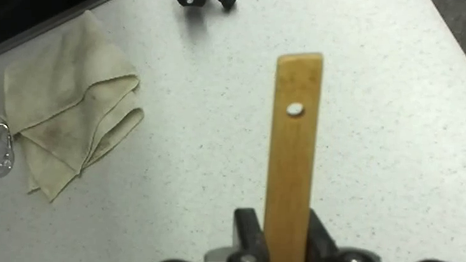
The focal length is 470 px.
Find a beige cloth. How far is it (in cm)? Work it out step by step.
Position in the image: (74, 113)
Endpoints: (20, 141), (126, 58)
Apparent size = √((126 - 20)² + (141 - 58)²) = 135 px
Actual size ≈ 14.4 cm
Distance = focal length · actual size / apparent size = 470 · 14.4 / 135 = 50.1 cm
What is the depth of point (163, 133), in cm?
43.7
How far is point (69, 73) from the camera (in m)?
0.495
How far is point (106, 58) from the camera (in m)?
0.475
